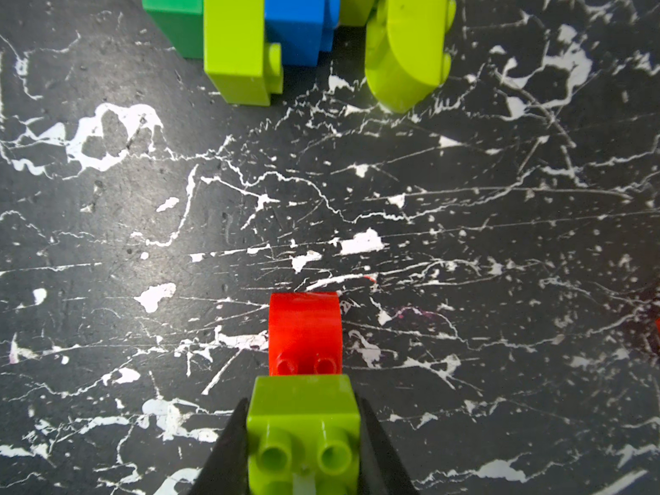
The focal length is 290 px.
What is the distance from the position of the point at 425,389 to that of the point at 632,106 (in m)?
0.16

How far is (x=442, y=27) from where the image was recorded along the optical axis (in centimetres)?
9.7

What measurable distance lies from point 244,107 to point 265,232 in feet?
0.17

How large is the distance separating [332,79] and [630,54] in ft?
0.43

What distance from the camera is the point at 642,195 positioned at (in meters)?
0.15

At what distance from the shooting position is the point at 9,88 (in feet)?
0.36

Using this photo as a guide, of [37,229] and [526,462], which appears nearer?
[37,229]

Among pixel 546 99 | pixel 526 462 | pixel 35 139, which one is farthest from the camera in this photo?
pixel 526 462

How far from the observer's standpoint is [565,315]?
0.15 m

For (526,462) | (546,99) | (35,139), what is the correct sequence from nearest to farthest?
(35,139) → (546,99) → (526,462)

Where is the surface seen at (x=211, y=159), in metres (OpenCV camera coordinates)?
(-0.053, -0.037, 0.124)

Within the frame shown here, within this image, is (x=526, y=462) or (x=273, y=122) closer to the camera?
(x=273, y=122)

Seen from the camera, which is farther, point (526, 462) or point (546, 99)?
point (526, 462)

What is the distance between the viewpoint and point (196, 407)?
140 mm

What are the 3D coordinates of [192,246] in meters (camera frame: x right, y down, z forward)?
(-0.064, -0.001, 0.128)

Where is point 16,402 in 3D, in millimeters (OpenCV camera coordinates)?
(-157, 72, 129)

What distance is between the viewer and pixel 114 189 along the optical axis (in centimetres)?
12.1

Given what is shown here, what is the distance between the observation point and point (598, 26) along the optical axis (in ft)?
0.45

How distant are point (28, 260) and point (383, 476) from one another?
167 millimetres

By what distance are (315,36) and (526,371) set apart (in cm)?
17.6

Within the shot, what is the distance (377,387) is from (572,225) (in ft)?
0.39

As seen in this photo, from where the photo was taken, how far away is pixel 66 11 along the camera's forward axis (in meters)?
0.11

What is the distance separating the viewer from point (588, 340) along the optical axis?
15.8 cm
